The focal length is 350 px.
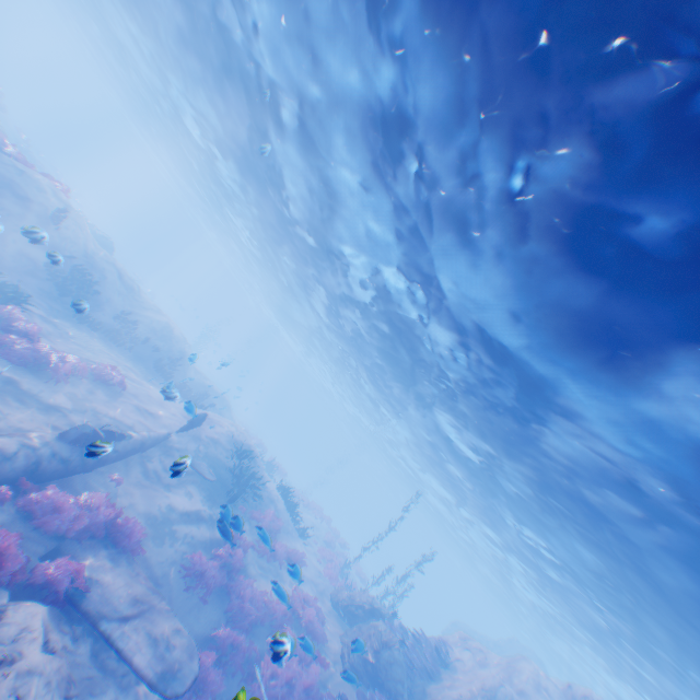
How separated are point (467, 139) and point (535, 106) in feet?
5.70

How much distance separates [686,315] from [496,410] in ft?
29.3

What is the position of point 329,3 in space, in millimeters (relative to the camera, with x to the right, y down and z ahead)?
(-502, -8592, 8688)

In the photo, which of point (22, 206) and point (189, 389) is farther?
point (189, 389)

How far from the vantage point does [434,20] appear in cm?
683

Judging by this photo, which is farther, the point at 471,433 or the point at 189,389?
the point at 189,389

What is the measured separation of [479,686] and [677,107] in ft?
62.6

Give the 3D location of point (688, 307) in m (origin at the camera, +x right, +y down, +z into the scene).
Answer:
(6.09, -0.76, 6.29)

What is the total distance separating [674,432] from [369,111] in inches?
445

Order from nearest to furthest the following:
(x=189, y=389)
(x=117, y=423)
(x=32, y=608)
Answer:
1. (x=32, y=608)
2. (x=117, y=423)
3. (x=189, y=389)

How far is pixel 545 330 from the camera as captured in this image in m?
9.55

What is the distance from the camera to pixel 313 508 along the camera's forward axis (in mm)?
30875

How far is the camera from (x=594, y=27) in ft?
16.5

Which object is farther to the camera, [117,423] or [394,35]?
[117,423]

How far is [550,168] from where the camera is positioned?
6.77m

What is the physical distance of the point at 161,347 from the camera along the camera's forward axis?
70.7 feet

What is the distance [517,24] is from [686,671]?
2446 centimetres

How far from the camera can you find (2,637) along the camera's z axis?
5.95m

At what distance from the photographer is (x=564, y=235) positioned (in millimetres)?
7379

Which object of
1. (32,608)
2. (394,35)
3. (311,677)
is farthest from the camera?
(311,677)

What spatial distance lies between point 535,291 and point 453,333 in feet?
15.8

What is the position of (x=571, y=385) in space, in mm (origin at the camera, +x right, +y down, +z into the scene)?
(6343, 1018, 10023)

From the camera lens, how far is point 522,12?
5625mm
